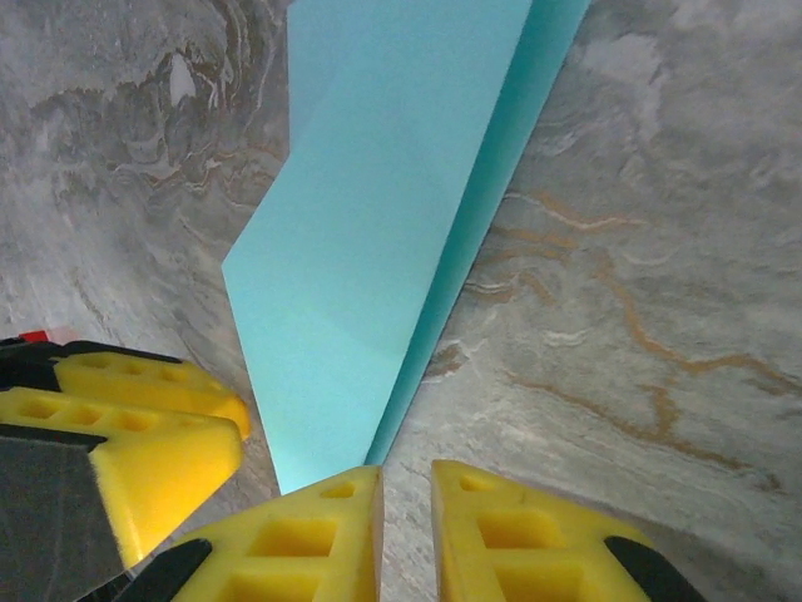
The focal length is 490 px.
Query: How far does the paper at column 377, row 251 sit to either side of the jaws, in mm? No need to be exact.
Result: 7 mm to the left
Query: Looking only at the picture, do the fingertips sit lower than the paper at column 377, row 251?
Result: yes
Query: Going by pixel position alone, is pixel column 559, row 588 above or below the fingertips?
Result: below
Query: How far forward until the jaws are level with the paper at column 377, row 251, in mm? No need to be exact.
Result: about 42 mm
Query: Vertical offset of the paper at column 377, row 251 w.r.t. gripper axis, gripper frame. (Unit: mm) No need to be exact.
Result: 33 mm up
